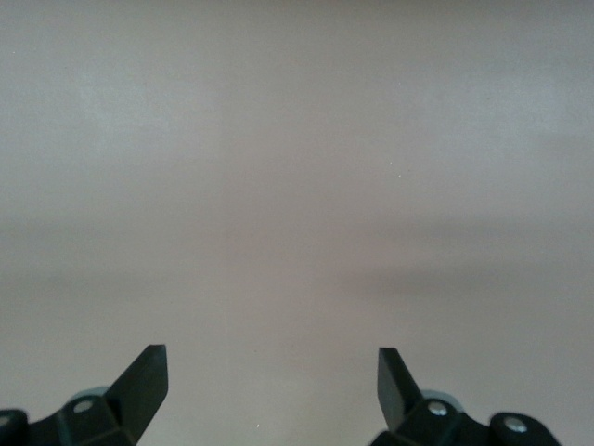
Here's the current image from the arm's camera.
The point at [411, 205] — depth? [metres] Roughly 0.534 metres from the viewpoint.
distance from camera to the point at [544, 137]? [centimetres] 51.4 centimetres.
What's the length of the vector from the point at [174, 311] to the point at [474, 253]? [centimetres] Roughly 47.5 centimetres.
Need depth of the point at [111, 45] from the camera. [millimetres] The point at [111, 45] sits about 485 millimetres away.
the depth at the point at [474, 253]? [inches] Somewhere near 21.6 inches.
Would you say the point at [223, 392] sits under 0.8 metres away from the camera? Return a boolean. True
